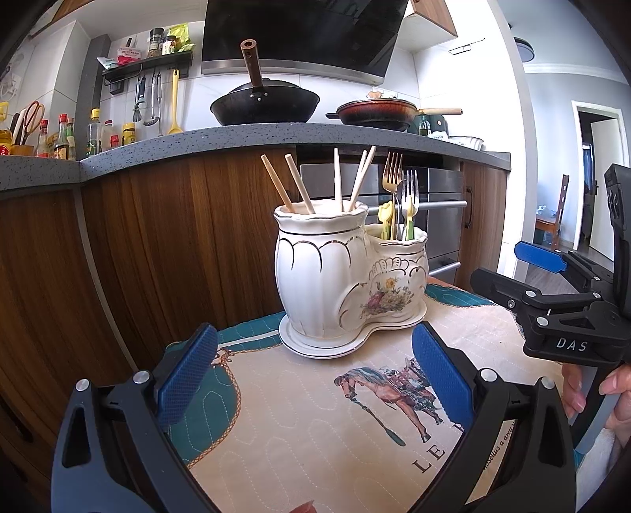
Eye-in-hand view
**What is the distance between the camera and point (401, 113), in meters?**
0.722m

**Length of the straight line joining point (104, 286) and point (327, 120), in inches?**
42.3in

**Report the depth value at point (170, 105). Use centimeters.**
70.5cm

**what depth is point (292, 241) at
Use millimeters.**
198mm

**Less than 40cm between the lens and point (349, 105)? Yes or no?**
no

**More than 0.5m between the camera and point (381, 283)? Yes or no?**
no

